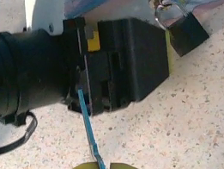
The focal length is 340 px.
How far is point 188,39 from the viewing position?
0.291 meters

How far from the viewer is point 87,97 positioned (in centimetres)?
22.3

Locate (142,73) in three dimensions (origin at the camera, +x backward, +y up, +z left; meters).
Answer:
(-0.239, 0.008, -0.022)

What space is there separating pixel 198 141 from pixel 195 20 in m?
0.101

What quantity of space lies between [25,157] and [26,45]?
0.666 ft

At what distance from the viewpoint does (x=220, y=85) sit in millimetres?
280

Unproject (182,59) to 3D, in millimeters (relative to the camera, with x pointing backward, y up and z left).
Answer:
(-311, 23, -65)

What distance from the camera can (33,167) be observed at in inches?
14.72

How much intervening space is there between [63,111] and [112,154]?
89 millimetres

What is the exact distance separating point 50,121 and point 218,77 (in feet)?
0.638

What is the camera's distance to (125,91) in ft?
0.790

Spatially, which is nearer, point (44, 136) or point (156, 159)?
point (156, 159)

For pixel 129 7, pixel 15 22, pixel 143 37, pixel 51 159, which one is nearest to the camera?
pixel 143 37

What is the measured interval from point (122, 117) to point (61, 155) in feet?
0.266

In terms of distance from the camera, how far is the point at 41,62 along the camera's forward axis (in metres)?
0.222

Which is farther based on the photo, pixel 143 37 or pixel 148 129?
pixel 148 129

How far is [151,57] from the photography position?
0.796 ft

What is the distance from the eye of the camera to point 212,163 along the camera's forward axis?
26.3cm

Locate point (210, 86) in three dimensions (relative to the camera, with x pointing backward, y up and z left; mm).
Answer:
(-285, -1, -83)

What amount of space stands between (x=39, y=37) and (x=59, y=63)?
0.91 inches

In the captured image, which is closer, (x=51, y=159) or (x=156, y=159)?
(x=156, y=159)

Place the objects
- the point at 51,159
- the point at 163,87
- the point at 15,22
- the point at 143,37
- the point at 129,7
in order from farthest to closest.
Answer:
the point at 15,22
the point at 51,159
the point at 163,87
the point at 129,7
the point at 143,37

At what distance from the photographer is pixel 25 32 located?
9.24 inches
